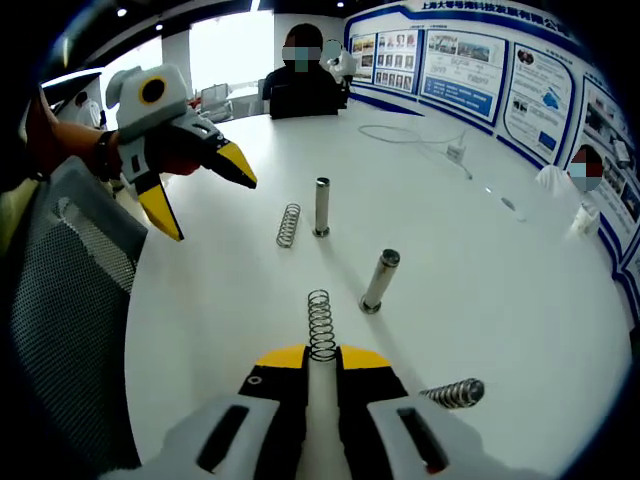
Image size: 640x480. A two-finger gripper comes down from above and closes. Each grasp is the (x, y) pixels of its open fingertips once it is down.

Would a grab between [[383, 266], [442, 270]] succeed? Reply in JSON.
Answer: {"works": false, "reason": "finger_hits_object"}

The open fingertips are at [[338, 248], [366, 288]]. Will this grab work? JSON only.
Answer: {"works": false, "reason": "finger_hits_object"}

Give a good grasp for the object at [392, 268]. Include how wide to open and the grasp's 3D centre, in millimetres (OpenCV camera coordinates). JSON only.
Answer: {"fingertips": [[341, 283], [411, 288]], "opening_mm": 49, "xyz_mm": [36, 26, 133]}

